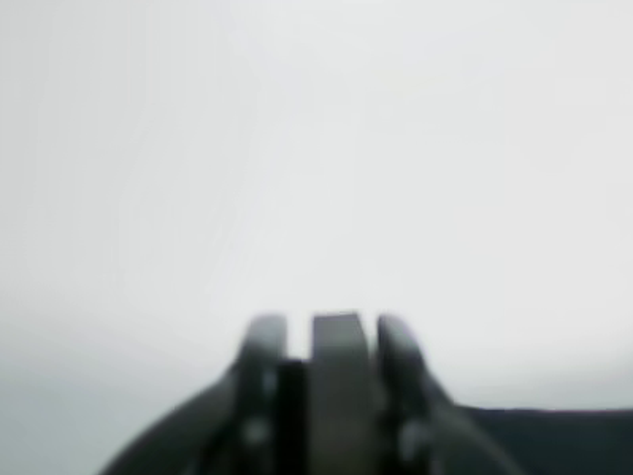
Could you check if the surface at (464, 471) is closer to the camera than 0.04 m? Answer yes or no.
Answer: No
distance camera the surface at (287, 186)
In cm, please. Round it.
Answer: 25 cm
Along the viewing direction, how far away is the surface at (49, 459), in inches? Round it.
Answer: 8 in
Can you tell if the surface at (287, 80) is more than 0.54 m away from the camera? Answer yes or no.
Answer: No
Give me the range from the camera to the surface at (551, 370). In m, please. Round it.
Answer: 0.25 m
